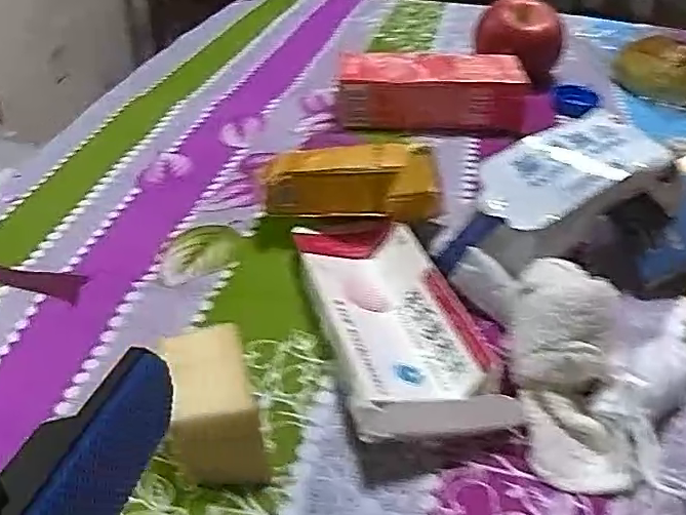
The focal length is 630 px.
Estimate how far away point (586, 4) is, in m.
2.253
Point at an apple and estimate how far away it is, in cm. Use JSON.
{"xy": [521, 27], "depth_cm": 50.0}
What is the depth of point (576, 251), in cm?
32.9
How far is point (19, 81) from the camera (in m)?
1.398
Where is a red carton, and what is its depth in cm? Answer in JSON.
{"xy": [385, 91], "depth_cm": 42.4}
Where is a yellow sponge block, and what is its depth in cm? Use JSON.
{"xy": [213, 439], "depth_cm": 18.2}
